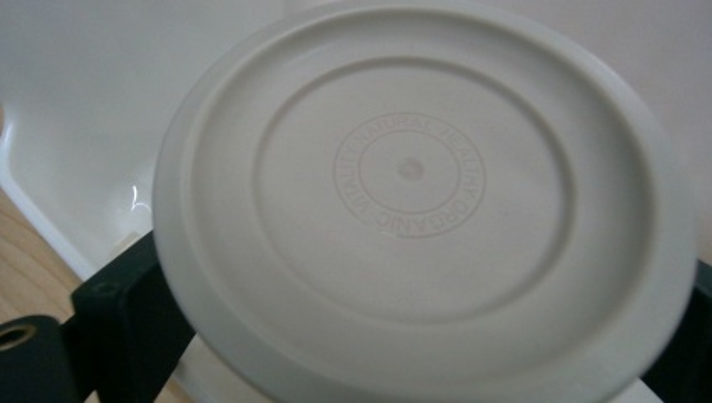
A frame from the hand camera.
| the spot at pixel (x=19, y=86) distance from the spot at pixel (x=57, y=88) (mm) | 10 |
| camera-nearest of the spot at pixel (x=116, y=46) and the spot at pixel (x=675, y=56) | spot at pixel (x=675, y=56) |
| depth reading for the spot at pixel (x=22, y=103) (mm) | 109 |
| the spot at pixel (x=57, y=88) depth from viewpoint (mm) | 116 |
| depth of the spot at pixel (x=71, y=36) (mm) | 113 |
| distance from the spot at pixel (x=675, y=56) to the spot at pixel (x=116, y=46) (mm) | 172 |
